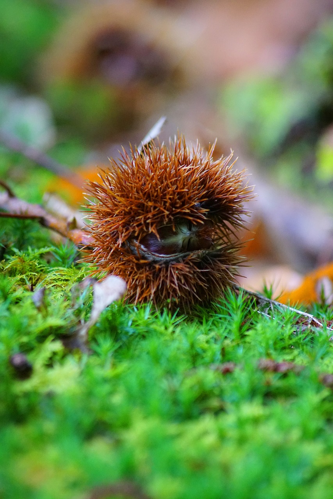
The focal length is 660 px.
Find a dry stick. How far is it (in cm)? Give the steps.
Position in the image: (281, 306)
Edge pixels: (233, 286), (331, 329)
Size in pixels = √((331 - 233)² + (329 - 286)²) = 107 px
Physical size ≈ 4.0 cm
Distance = focal length × physical size / size in pixels = 660 × 4.0 / 107 = 24.7 cm
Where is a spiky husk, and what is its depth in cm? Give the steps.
Position in the image: (169, 206)
Edge pixels: (161, 303), (181, 135)
Size in pixels = √((181 - 161)² + (303 - 135)²) = 169 px
Physical size ≈ 6.1 cm
Distance = focal length × physical size / size in pixels = 660 × 6.1 / 169 = 23.8 cm
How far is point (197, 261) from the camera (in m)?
0.24
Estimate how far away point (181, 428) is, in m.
0.18
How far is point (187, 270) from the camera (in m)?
0.23
